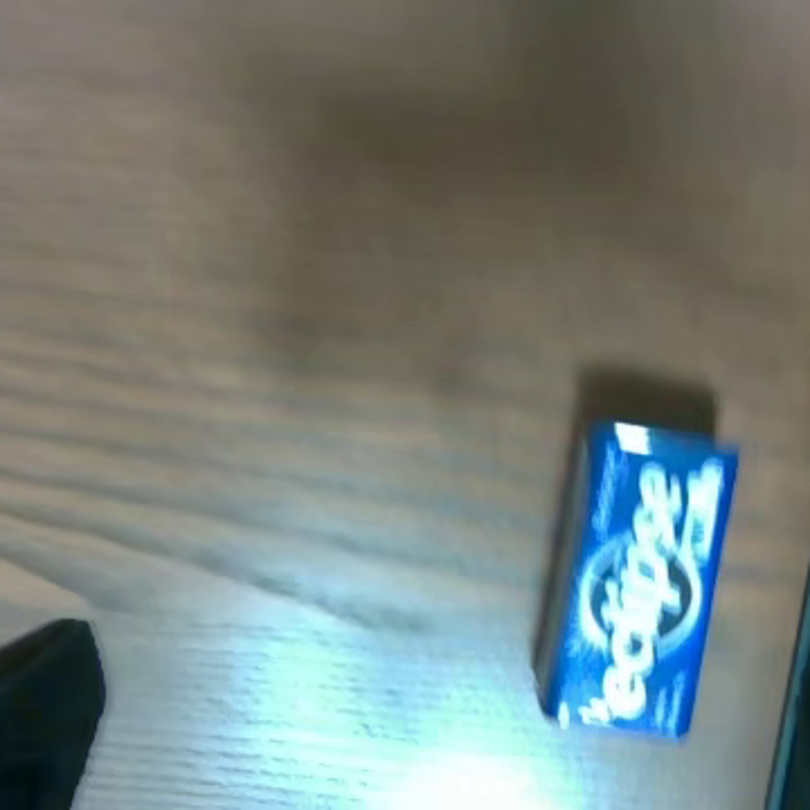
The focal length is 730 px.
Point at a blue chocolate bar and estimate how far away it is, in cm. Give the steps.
Position in the image: (622, 655)
Endpoints: (608, 726), (662, 429)
Apparent size = √((662 - 608)² + (726 - 429)²) = 302 px
Real size ≈ 7.7 cm
Distance from the camera = focal length · real size / apparent size = 730 · 7.7 / 302 = 18.6 cm
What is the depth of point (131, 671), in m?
0.203
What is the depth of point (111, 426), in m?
0.200
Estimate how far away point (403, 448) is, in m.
0.202
